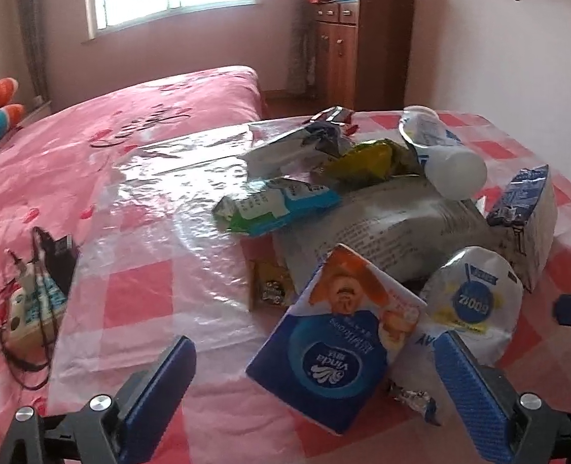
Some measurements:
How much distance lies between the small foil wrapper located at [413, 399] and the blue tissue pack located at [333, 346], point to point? 4.9 cm
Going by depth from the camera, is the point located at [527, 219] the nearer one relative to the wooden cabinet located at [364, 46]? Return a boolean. True
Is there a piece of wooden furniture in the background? Yes, there is.
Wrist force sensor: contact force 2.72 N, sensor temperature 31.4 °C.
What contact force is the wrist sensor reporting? The wrist sensor reports a contact force of 2.72 N.
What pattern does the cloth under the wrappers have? Large red and white checks
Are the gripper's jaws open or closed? Open
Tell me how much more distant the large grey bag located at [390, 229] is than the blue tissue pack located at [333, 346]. 4.3 cm
